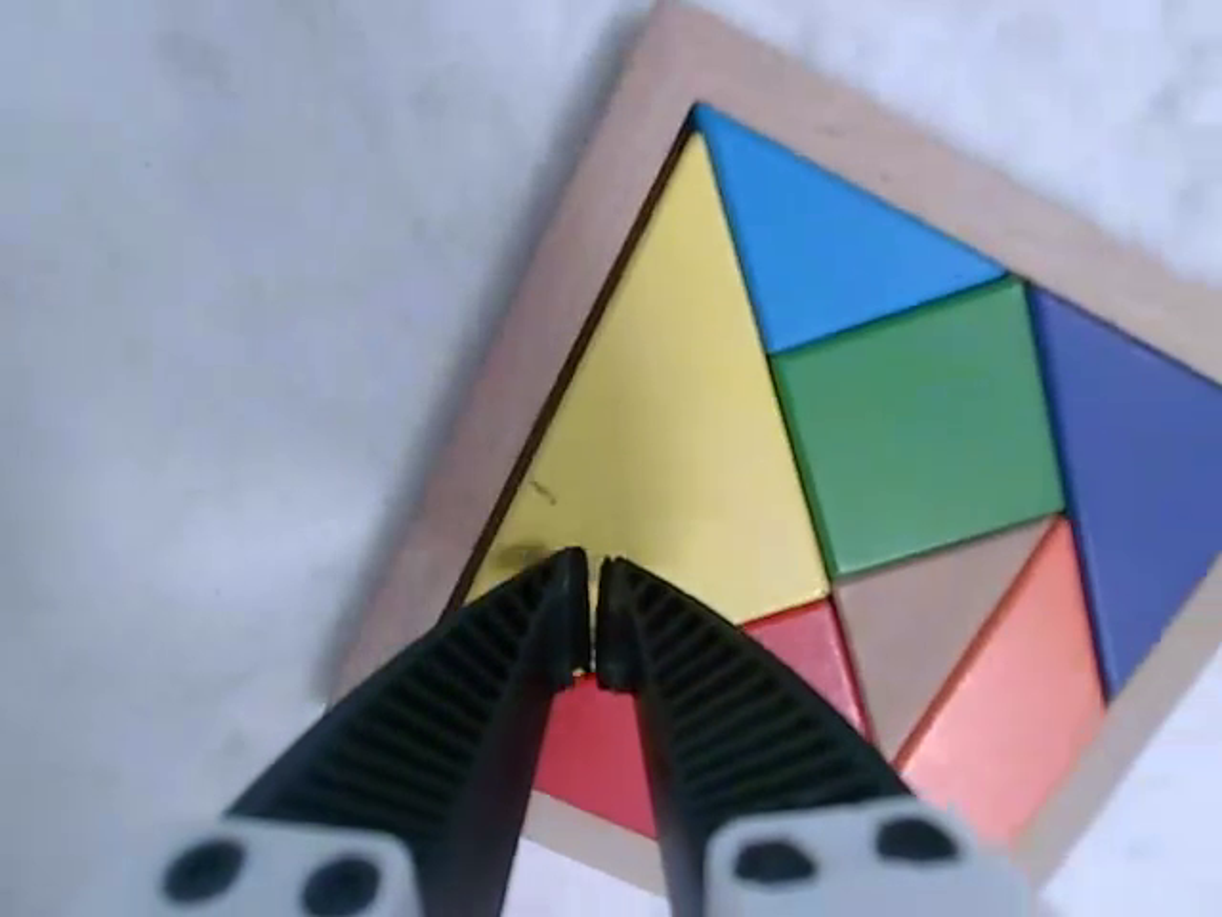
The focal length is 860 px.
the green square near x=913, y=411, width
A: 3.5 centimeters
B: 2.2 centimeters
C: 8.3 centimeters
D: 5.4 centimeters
A
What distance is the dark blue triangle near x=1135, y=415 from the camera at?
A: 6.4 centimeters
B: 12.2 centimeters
B
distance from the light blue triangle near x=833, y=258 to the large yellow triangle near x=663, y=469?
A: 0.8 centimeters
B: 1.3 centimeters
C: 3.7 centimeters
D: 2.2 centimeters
C
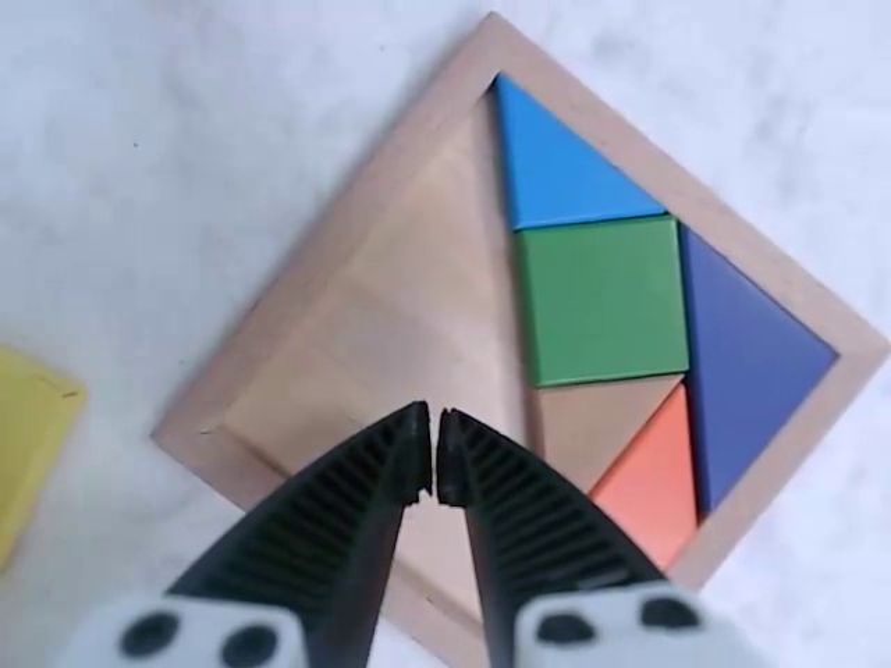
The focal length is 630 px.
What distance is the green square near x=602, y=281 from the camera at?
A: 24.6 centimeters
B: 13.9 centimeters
B
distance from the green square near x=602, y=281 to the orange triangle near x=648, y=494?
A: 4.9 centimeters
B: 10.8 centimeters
A
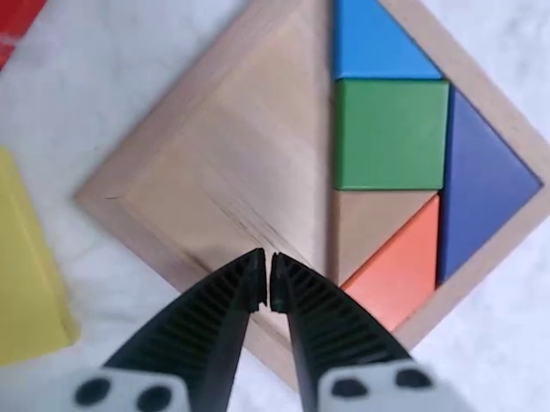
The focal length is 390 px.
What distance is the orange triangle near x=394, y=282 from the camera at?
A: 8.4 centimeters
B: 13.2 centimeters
B
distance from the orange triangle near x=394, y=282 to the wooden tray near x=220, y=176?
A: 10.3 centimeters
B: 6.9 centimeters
B
